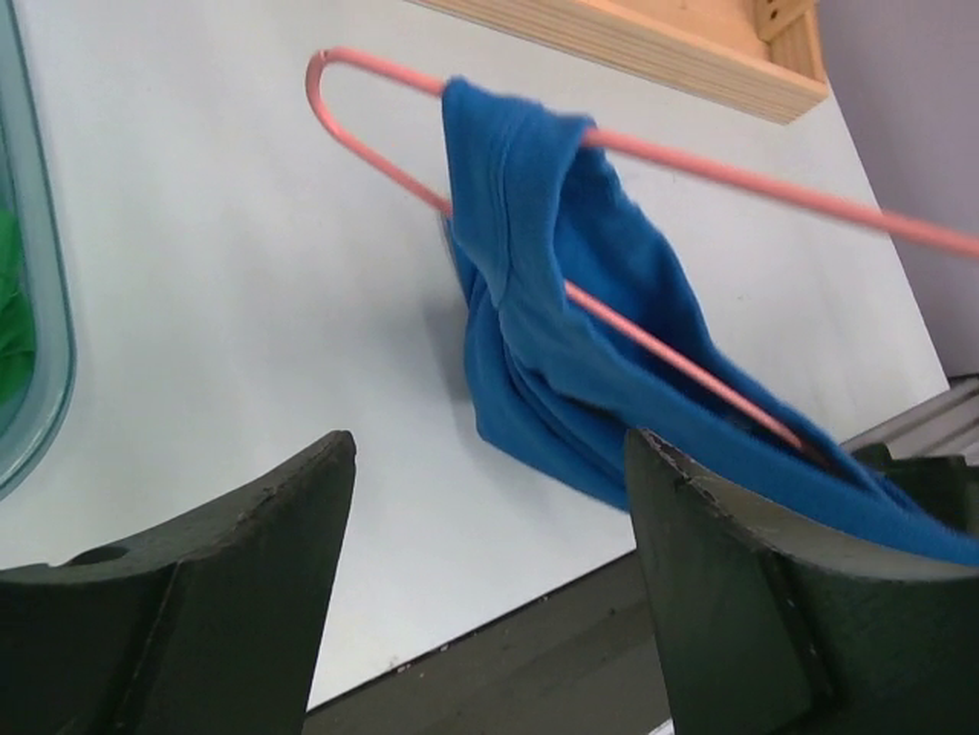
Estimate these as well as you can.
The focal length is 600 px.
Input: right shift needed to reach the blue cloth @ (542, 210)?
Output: Yes.
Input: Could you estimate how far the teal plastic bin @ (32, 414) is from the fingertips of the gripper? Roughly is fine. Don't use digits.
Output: Thirty centimetres.
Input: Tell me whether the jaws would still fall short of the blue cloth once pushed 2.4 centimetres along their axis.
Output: Yes.
